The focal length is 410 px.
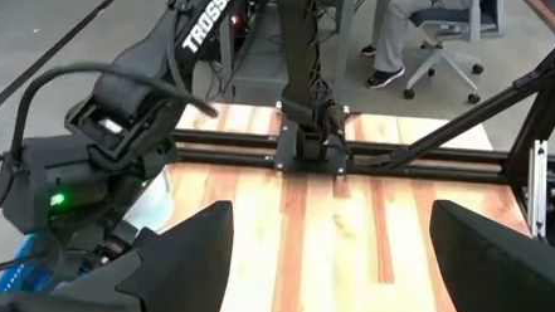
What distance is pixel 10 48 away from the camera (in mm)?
2782

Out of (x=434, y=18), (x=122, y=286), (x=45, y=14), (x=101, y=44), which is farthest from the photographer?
(x=45, y=14)

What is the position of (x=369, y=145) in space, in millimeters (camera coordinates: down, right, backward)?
(-20, 174, -762)

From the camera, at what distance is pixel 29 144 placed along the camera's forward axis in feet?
1.071

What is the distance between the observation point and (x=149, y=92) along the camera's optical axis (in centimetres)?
35.1

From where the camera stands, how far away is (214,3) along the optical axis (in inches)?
15.28

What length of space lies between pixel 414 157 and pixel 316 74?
0.802 ft

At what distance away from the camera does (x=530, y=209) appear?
2.119 ft

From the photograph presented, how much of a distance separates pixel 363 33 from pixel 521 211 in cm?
244.1

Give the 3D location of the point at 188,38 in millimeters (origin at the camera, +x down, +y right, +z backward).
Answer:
(-109, -82, -379)

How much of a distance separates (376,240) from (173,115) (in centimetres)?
38.7

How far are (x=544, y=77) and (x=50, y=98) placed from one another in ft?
8.068

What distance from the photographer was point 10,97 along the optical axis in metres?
2.354

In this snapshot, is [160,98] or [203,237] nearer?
[203,237]

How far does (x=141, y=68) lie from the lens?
1.193ft

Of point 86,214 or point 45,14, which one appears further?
point 45,14

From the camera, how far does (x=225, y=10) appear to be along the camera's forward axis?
0.401 meters
